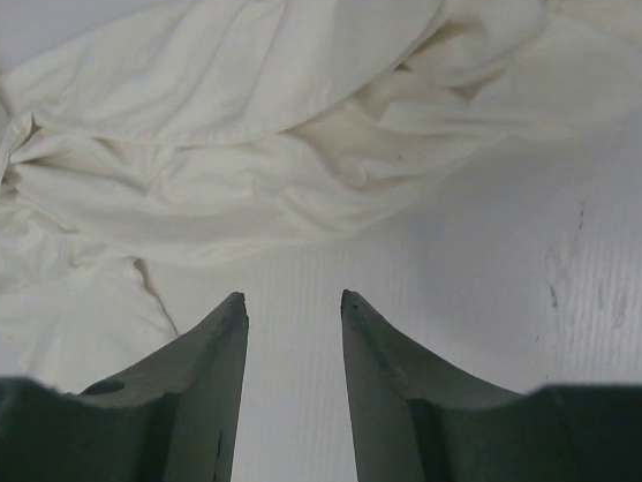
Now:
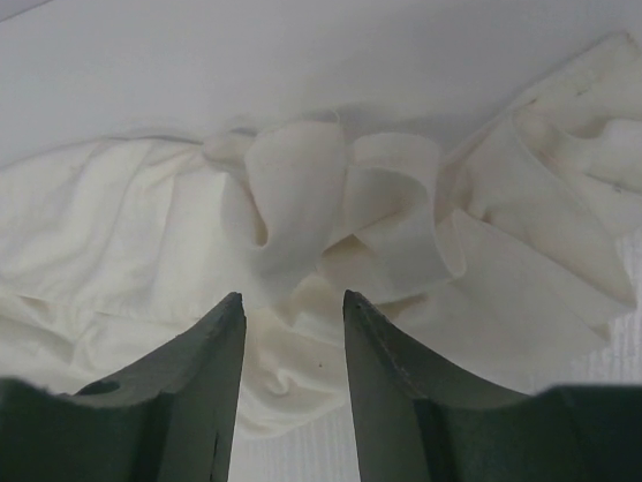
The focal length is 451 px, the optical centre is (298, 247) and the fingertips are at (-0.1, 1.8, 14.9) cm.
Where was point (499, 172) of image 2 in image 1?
out of view
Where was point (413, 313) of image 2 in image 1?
[490, 88]
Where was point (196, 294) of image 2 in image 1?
[289, 106]
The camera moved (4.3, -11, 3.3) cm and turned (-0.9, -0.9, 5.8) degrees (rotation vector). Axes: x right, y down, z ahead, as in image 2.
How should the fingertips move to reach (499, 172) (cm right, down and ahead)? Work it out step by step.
Match in image 1: out of view, so can't triangulate
Estimated depth ~ 15.3 cm
Right of the camera = (x - centre x) * depth / focal length = (499 - 298) * 15.3 / 451 = 6.8 cm
Down from the camera = (y - centre y) * depth / focal length = (172 - 247) * 15.3 / 451 = -2.5 cm
Offset = (right, down, depth) - fingertips = (6.8, -2.5, 15.3) - (-0.1, 1.8, 14.9) = (6.9, -4.3, 0.4) cm
Between the fingers? no
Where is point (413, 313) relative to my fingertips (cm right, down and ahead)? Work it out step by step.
Match in image 1: (490, 88)
Lens distortion: small
Corrected for the turn = (490, 88) rotated by (0.9, 0.9, -5.8) degrees = (482, 60)
Shift in y = 60 - 313 = -253 px
Pixels from centre = 60 - 247 = -187 px
Depth = (focal length * move down - pixels from centre * move ahead) / shift = (451 * (-11) - (-187) * 3.3) / (-253) = (-4961 - (-617.1)) / (-253) = -4343.9 / (-253) = 17.2 cm
Right of the camera = (x - centre x) * depth / focal length = (413 - 298) * 17.2 / 451 = 4.4 cm
Down from the camera = (y - centre y) * depth / focal length = (313 - 247) * 17.2 / 451 = 2.5 cm
Offset = (right, down, depth) - fingertips = (4.4, 2.5, 17.2) - (-0.1, 1.8, 14.9) = (4.5, 0.7, 2.3) cm
Between the fingers? no
